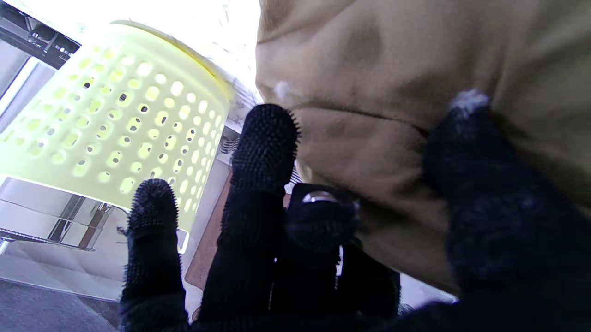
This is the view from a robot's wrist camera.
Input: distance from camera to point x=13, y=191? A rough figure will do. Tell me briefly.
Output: 34 cm.
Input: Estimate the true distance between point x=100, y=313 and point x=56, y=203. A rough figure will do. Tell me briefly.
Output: Somewhere around 18 cm.
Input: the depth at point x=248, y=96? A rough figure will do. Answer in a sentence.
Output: I'd estimate 32 cm.
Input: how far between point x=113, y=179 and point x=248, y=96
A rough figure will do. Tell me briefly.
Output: Looks like 17 cm.
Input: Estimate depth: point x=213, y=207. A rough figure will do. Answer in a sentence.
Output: I'd estimate 50 cm.
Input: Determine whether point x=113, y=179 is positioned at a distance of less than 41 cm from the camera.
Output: yes
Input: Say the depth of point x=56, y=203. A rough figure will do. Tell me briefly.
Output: 36 cm from the camera.
